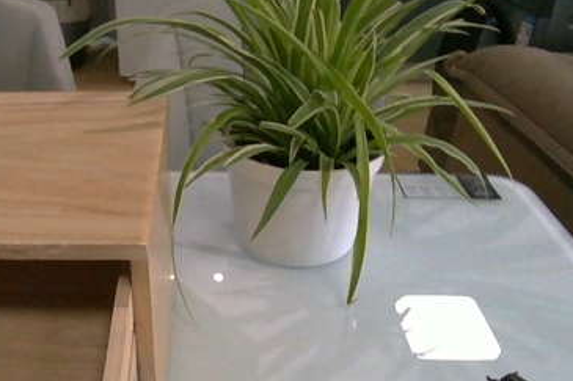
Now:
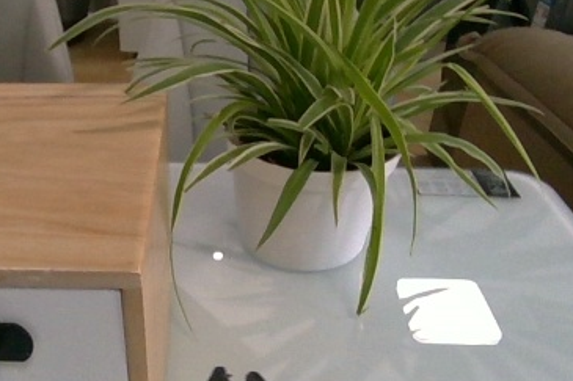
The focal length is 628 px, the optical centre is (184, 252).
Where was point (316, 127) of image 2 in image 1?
[305, 130]
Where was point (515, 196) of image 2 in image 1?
[497, 198]
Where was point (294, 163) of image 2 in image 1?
[285, 163]
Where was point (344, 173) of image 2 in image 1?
[332, 172]
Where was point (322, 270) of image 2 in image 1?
[315, 266]
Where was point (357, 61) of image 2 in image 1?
[341, 69]
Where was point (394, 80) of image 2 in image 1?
[377, 88]
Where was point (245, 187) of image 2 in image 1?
[240, 188]
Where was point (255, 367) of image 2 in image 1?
[253, 351]
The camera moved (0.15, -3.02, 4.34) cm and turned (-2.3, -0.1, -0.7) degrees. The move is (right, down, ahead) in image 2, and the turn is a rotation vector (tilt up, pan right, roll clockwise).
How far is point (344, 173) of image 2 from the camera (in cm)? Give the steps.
In image 1: (332, 172)
Lens distortion: small
With the camera's turn undone = (332, 172) rotated by (2.3, 0.1, 0.7) degrees = (335, 148)
Shift in y = 148 - 173 = -25 px
Pixels from centre = 148 - 252 = -104 px
Depth = (focal length * move down - pixels from centre * move ahead) / shift = (628 * (-3.02) - (-104) * 4.34) / (-25) = (-1896.56 - (-451.36)) / (-25) = -1445.2 / (-25) = 57.8 cm
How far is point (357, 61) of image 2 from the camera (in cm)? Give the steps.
In image 1: (341, 69)
Lens distortion: small
With the camera's turn undone = (341, 69) rotated by (2.3, 0.1, 0.7) degrees = (347, 43)
Shift in y = 43 - 61 = -18 px
Pixels from centre = 43 - 252 = -209 px
Depth = (focal length * move down - pixels from centre * move ahead) / shift = (628 * (-3.02) - (-209) * 4.34) / (-18) = (-1896.56 - (-907.06)) / (-18) = -989.5 / (-18) = 55.0 cm
